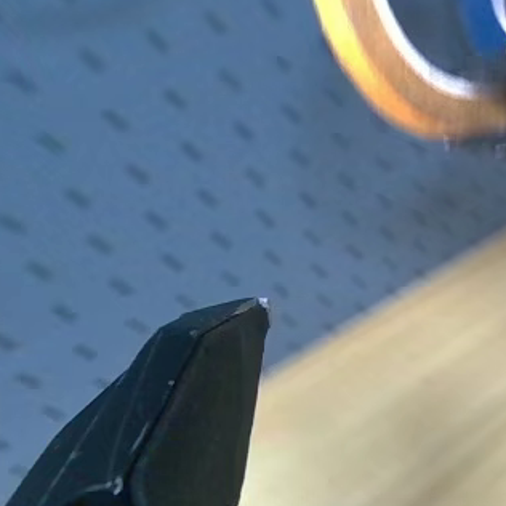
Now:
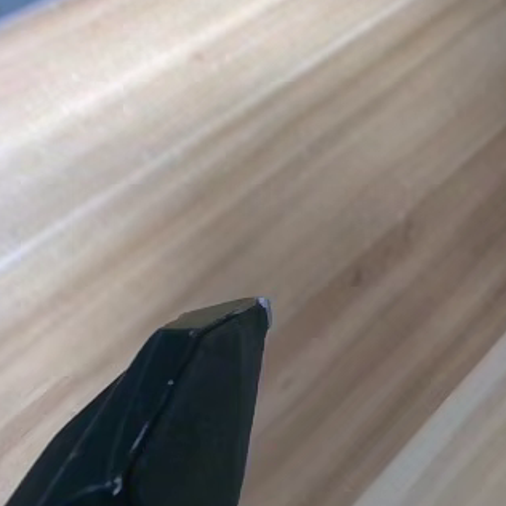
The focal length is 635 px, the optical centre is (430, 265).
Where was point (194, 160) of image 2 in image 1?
[418, 437]
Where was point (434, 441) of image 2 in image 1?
out of view
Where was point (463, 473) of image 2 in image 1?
out of view
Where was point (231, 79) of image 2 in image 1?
[444, 373]
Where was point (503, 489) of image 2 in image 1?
out of view
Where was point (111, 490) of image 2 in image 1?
on the gripper
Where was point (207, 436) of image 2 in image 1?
on the gripper
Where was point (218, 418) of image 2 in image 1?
on the gripper
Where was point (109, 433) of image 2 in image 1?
on the gripper
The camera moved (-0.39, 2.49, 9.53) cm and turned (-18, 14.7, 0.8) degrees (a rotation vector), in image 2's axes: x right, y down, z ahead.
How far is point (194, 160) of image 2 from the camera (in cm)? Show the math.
Match in image 1: (418, 437)
Lens distortion: small
Without the rotation = (418, 437) rotated by (18, -14.7, -0.8) degrees = (254, 236)
Disparity in y = 236 - 160 = 76 px
Pixels from centre = 236 - 265 = -29 px
Depth = (focal length * move down - pixels from centre * move ahead) / disparity = (635 * 2.49 - (-29) * 9.53) / 76 = (1581.15 - (-276.37)) / 76 = 1857.52 / 76 = 24.4 cm
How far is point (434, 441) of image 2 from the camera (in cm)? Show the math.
Match in image 1: out of view, so can't triangulate
Estimated depth: about 20.8 cm
